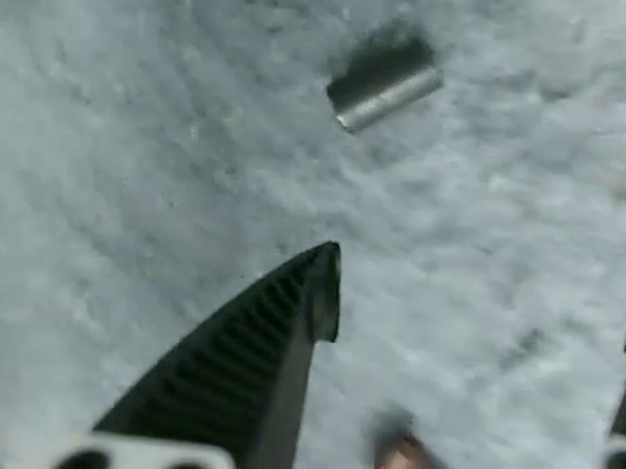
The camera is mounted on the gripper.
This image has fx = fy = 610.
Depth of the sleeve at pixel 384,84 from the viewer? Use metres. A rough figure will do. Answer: 0.19 metres
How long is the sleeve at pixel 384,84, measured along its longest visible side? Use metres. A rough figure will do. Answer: 0.04 metres
